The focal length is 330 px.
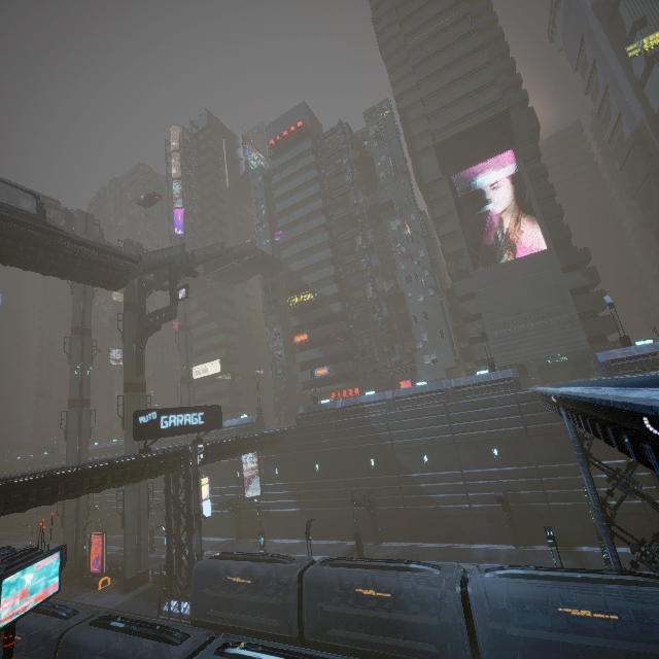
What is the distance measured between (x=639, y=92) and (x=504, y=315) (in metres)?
42.0

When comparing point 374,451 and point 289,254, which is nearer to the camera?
point 374,451

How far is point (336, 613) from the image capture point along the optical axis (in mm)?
16797

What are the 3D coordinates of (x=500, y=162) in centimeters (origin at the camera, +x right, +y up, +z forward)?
(3032, 2960, 5828)

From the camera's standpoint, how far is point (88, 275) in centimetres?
2967

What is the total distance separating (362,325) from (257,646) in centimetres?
4113

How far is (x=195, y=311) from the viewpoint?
6869 cm

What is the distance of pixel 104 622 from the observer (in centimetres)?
1521

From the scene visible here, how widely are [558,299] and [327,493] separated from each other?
111 ft

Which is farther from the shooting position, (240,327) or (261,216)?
(240,327)

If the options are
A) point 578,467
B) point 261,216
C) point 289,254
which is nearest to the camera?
point 578,467

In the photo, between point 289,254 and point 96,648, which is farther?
point 289,254

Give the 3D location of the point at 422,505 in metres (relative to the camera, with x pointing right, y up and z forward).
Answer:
(8.74, -16.47, 30.91)

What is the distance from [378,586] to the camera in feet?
56.3

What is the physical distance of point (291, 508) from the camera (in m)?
37.3

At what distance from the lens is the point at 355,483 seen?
3419 cm

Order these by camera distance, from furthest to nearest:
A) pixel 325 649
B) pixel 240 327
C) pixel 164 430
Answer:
pixel 240 327
pixel 164 430
pixel 325 649

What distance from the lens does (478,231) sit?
6156 centimetres

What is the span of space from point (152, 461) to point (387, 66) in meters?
68.3

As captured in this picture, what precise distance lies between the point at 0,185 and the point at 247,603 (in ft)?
171

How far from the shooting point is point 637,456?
688 cm

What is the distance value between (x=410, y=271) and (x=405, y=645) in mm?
41189

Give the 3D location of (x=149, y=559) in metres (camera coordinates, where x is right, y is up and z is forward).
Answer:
(-20.62, -26.41, 37.81)
